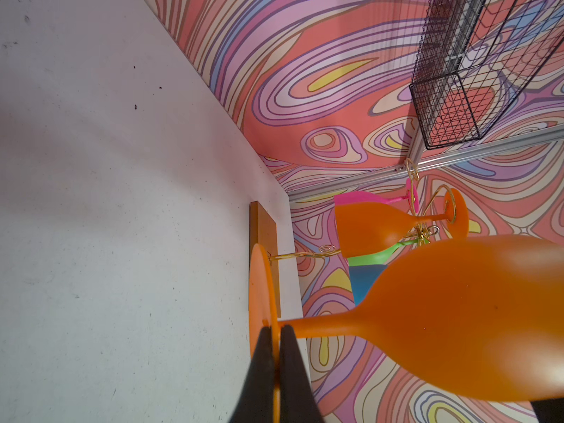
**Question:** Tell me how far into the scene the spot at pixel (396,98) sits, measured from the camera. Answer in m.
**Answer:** 0.600

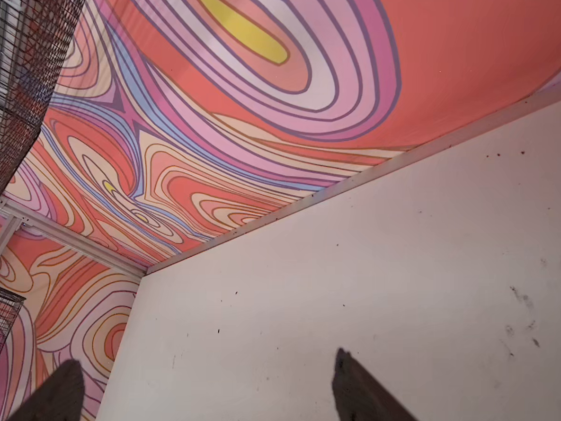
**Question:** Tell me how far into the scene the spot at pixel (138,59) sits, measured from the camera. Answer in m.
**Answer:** 0.372

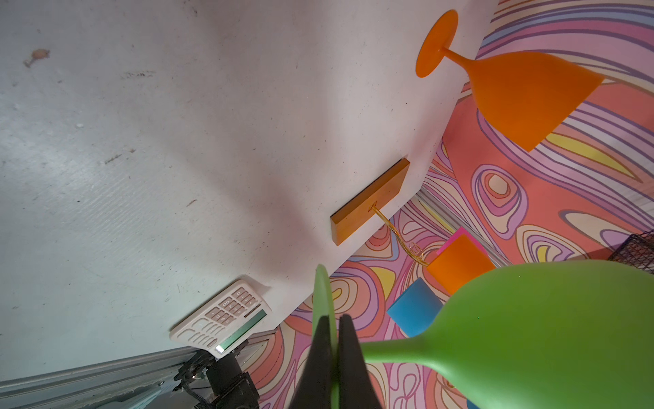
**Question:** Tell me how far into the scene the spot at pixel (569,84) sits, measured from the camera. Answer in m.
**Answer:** 0.214

